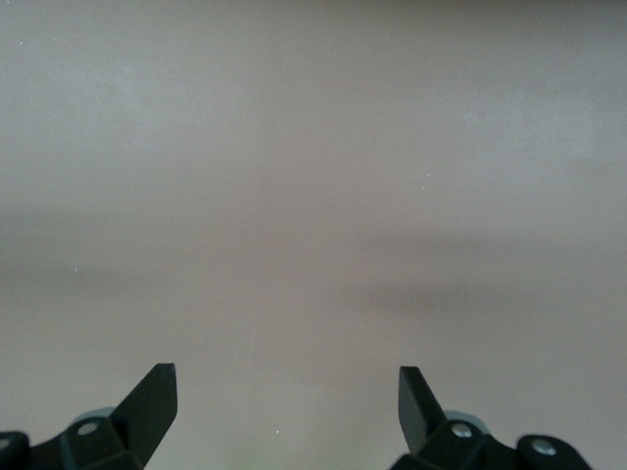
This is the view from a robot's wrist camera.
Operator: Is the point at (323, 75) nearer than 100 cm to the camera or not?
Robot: Yes.
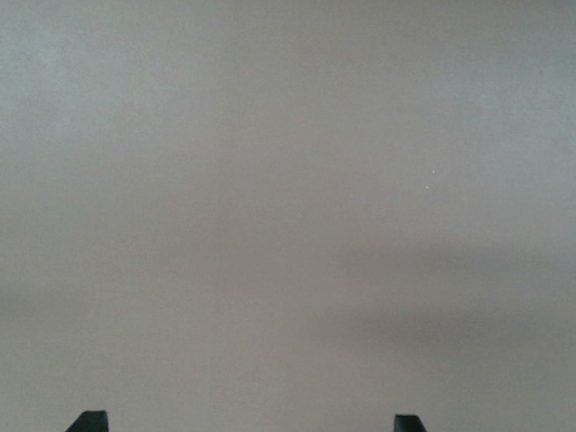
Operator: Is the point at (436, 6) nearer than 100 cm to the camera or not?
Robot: Yes.
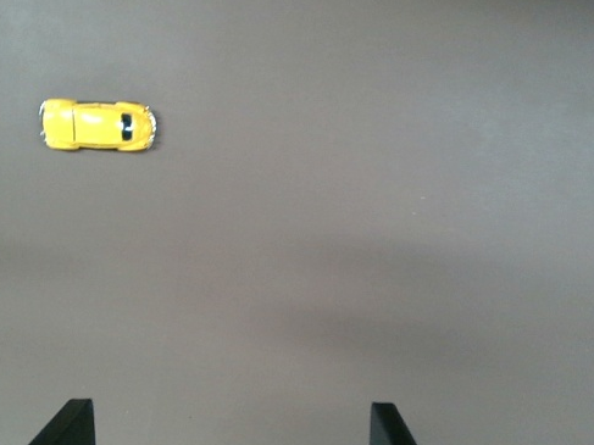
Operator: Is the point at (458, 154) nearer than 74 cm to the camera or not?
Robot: Yes.
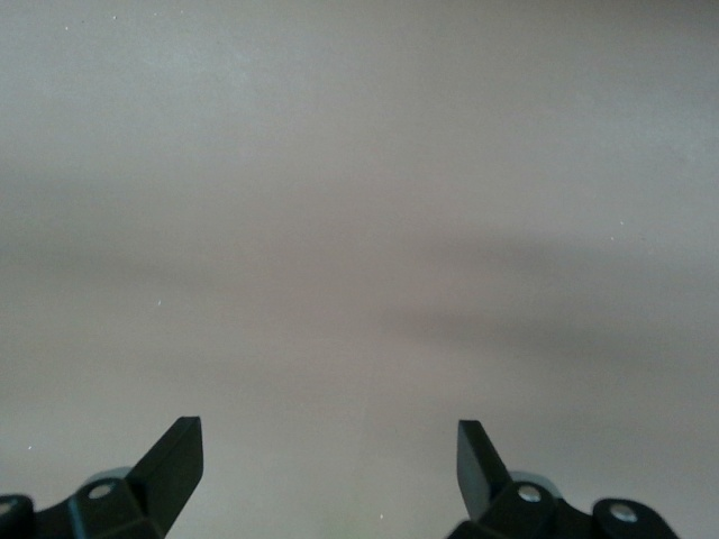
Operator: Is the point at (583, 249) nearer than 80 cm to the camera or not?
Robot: Yes.
